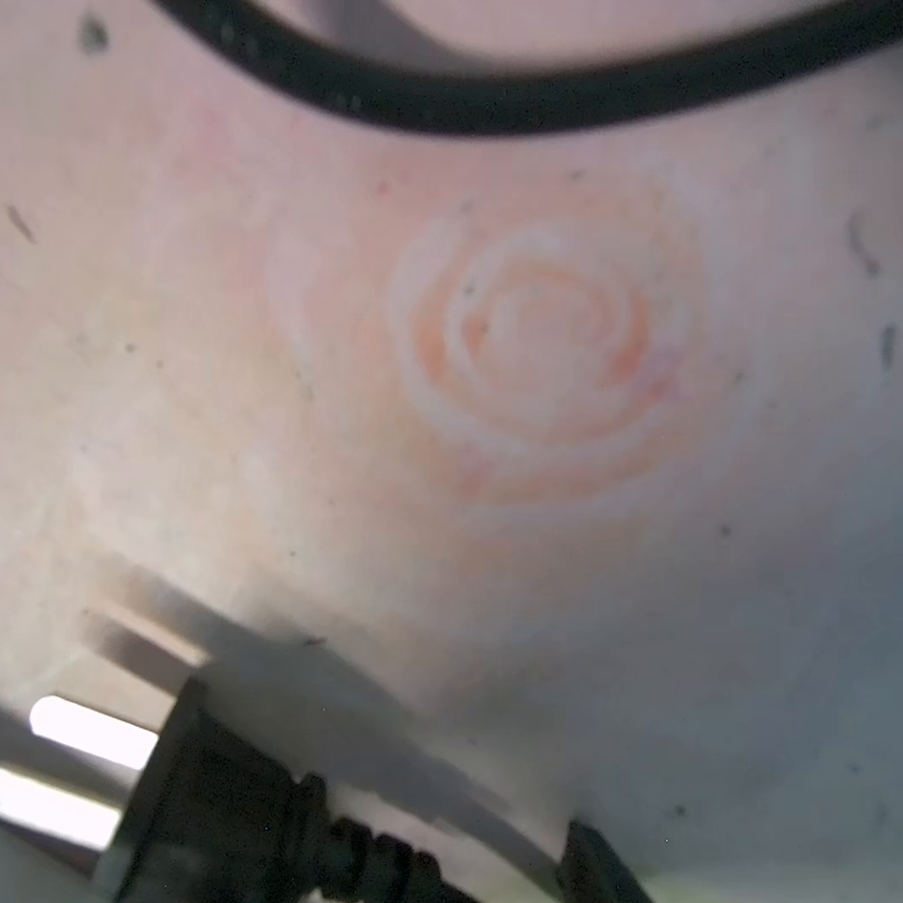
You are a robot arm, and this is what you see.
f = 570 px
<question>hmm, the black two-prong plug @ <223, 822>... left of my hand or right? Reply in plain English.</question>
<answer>Left, I think.</answer>
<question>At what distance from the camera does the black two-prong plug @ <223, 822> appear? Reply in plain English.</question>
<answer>7.8 centimetres from the camera.</answer>
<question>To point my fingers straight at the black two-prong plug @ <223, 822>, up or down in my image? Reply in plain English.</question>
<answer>Shift up.</answer>
